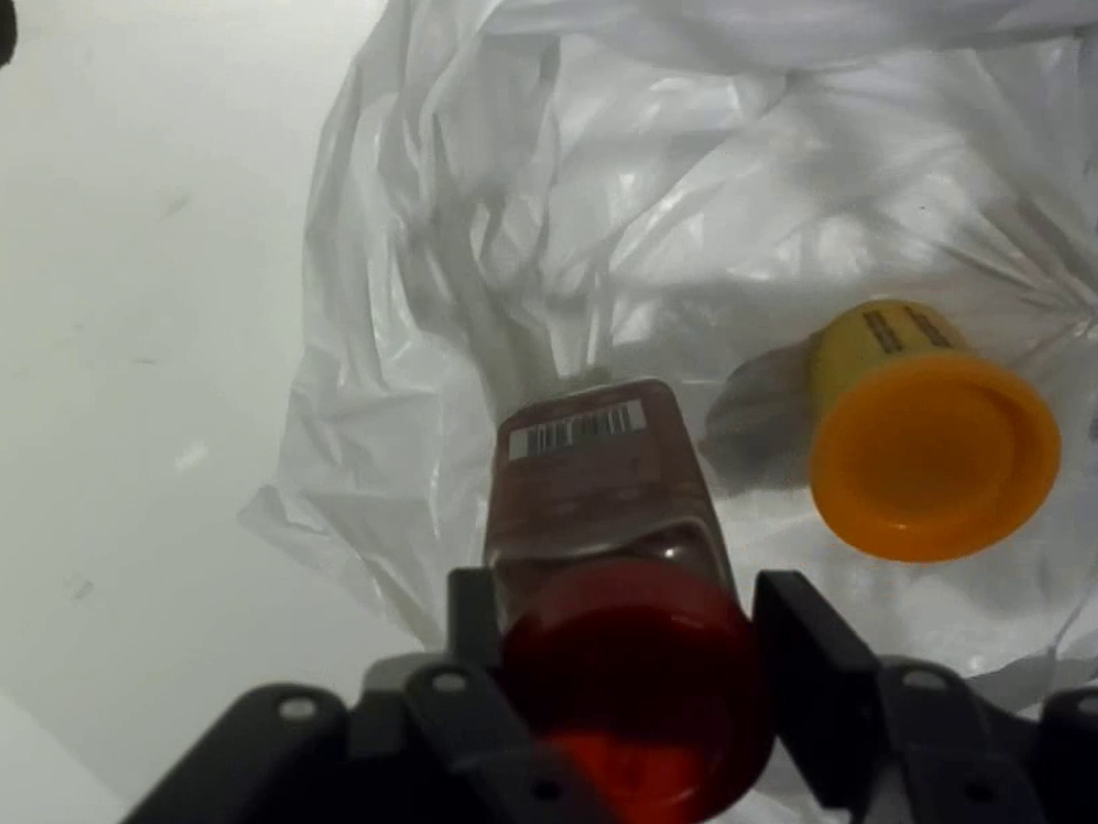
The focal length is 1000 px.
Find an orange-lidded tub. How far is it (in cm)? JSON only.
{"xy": [932, 462], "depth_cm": 22.1}
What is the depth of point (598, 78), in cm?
22.0
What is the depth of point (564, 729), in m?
0.15
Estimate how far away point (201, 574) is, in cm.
33.9
